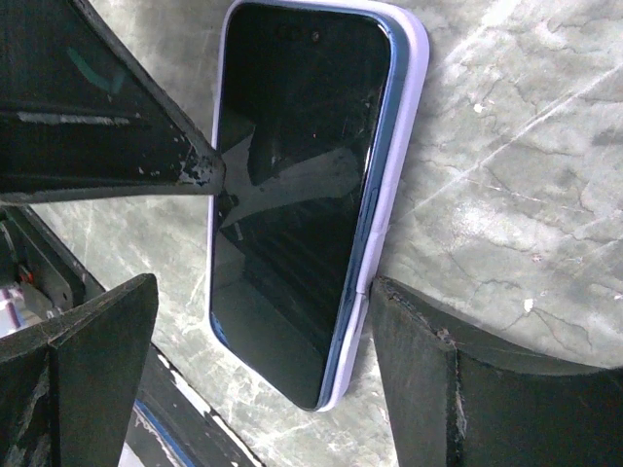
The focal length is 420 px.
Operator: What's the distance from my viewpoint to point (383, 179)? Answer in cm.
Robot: 12.6 cm.
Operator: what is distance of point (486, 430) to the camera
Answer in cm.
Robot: 6.8 cm.
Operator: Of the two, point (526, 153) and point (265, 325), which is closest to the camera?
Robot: Point (526, 153).
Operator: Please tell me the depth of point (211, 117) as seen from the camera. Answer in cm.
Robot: 18.0 cm.
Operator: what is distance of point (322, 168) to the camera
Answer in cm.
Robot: 13.3 cm.
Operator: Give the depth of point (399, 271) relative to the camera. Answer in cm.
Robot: 14.9 cm.
